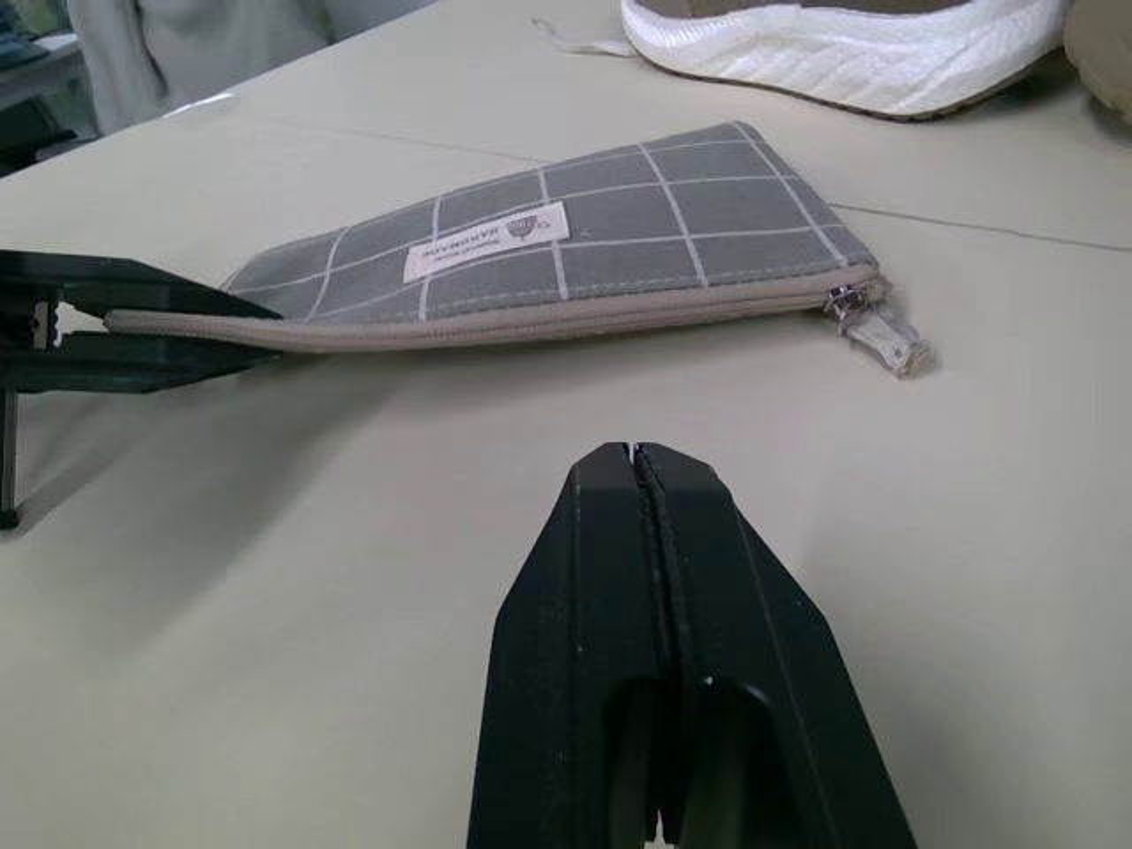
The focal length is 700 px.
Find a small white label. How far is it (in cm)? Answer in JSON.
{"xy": [540, 225], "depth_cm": 23.1}
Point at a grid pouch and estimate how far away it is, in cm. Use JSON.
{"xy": [690, 229], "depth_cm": 21.7}
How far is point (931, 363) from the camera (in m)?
0.187
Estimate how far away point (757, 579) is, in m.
0.066
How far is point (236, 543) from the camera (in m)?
0.185
